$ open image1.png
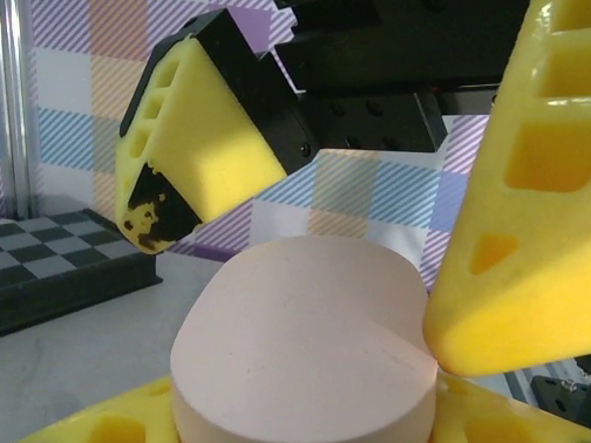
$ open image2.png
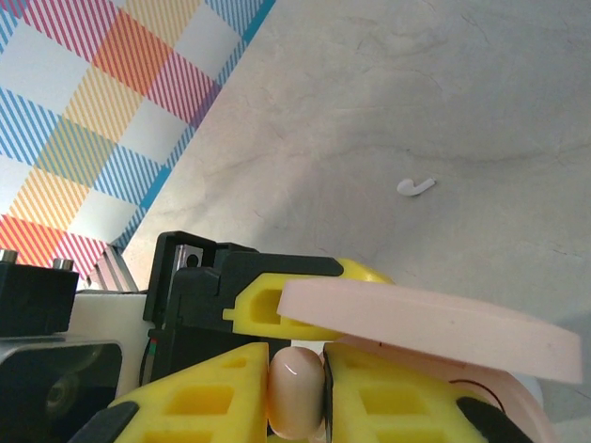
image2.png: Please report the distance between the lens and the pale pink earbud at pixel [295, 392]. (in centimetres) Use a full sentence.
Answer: Seen from the camera, the pale pink earbud at pixel [295, 392] lies at a depth of 7.9 centimetres.
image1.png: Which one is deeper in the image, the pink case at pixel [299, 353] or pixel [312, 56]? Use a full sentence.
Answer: Checking pixel [312, 56] against the pink case at pixel [299, 353], the farther from the camera turns out to be pixel [312, 56].
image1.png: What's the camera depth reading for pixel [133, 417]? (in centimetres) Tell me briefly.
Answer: The distance from the camera to pixel [133, 417] is 6.8 centimetres.
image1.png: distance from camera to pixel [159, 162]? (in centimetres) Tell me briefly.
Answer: The depth of pixel [159, 162] is 13.2 centimetres.
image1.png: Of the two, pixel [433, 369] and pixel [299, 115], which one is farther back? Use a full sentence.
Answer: Given pixel [433, 369] and pixel [299, 115], the farther one from the lens is pixel [299, 115].
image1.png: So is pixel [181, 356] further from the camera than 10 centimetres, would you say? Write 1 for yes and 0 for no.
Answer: 0
